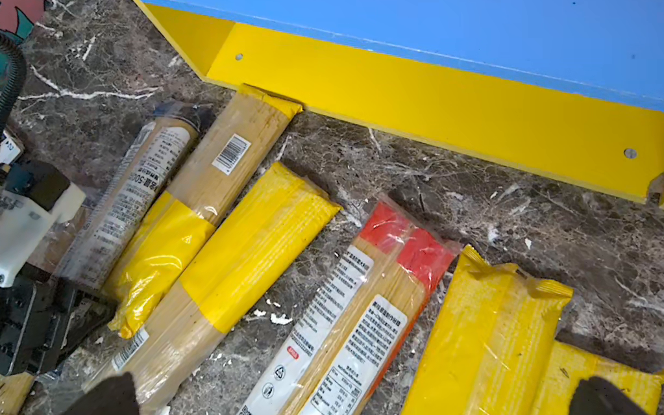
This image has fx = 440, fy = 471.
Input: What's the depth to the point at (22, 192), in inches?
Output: About 13.9 inches.
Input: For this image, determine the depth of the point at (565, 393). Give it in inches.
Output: It's roughly 12.8 inches from the lens.
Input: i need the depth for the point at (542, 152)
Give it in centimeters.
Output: Somewhere near 39.5 centimeters.
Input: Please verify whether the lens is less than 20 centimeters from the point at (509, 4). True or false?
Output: false
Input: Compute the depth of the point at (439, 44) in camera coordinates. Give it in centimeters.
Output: It's about 30.4 centimeters away.
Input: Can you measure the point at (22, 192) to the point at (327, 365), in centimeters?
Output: It's about 27.1 centimeters.
